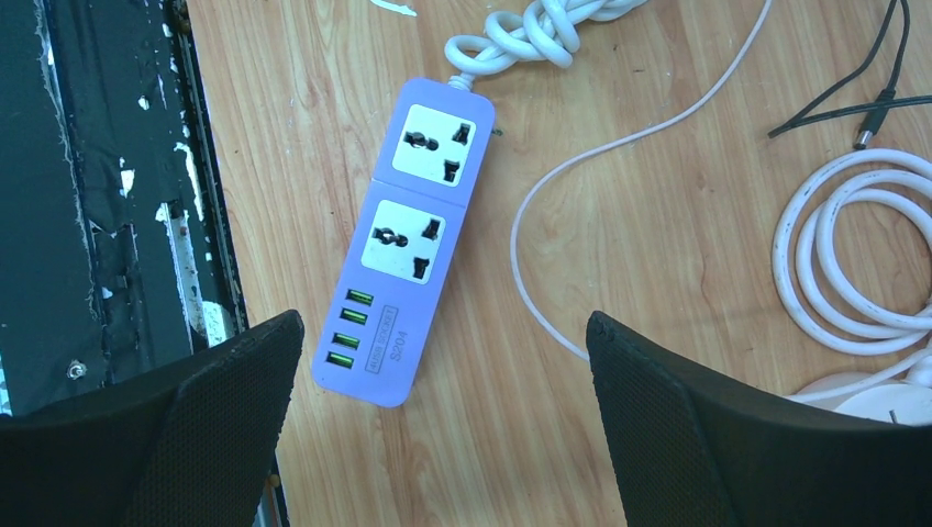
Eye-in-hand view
**If the black plug slid sideways at a constant speed, which way, left or right, would get it out of the photo later?**
left

**Trading the positions of the black plug and the socket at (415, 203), which of them, the black plug or the socket, moves to the right?**
the socket

**If this photo were flipped upside down, would the socket appear above the black plug?**
yes

**If the robot must leave behind whichever item appears nearer the top of the photo, which of the black plug or the socket does it take?**
the socket

